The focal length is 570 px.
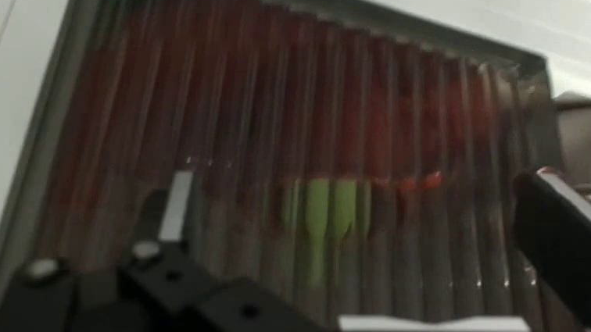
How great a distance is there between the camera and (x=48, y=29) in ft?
0.609

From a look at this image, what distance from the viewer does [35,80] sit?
0.584 feet

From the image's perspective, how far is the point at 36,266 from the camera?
0.342 feet

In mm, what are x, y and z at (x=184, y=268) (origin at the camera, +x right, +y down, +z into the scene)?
(-21, 20, 110)

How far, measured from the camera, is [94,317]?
10.8cm

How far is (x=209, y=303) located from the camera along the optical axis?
0.093 m

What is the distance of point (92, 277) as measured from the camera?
4.47 inches

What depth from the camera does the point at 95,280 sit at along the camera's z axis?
113 mm

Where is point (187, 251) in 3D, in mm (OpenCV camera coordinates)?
(-24, 19, 125)

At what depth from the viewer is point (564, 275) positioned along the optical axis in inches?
5.60

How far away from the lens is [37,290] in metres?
0.100
